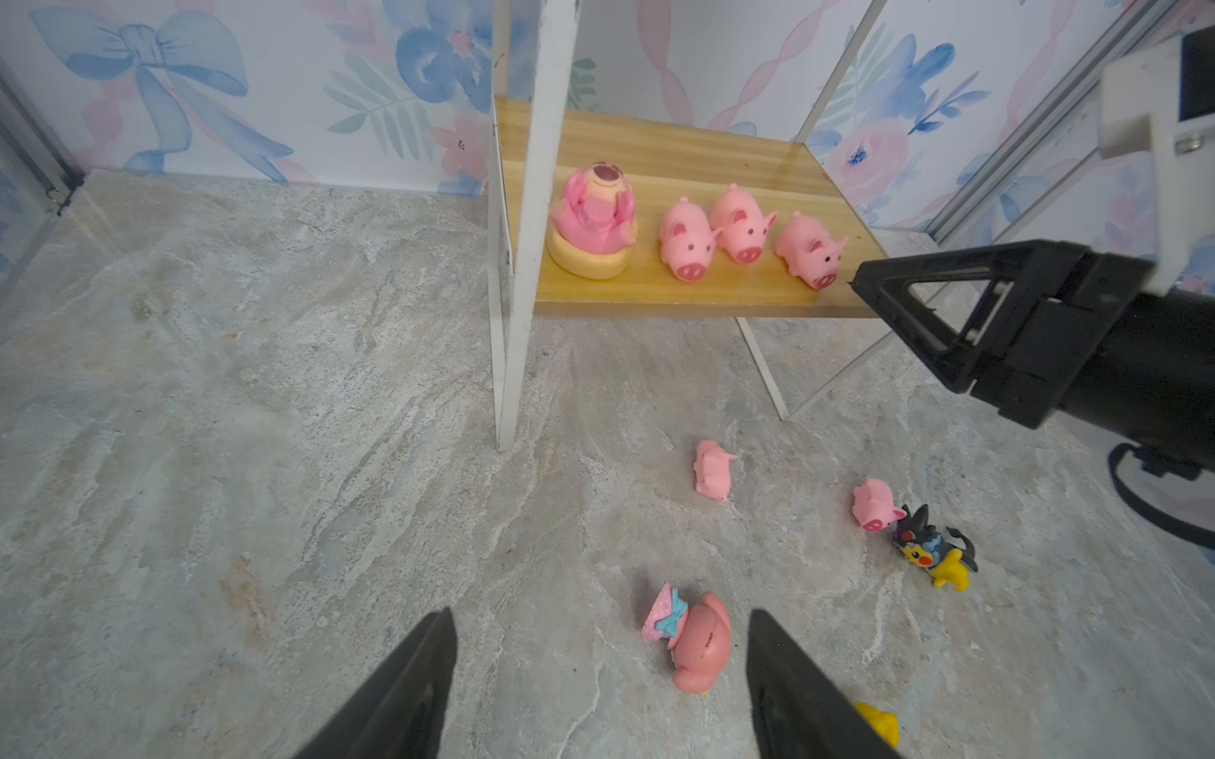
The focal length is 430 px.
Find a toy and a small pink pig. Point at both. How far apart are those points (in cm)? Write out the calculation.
Toy: pixel (934, 555), depth ≈ 35.0 cm
Small pink pig: pixel (736, 217), depth ≈ 26.8 cm
Offset across the image ≈ 29.9 cm
Depth offset = 35.0 - 26.8 = 8.2 cm
Distance = √(offset across the image² + depth offset²) = √(29.9² + 8.2²) = 31.0 cm
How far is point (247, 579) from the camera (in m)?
0.266
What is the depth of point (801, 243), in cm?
28.5
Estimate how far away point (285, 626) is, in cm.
25.8
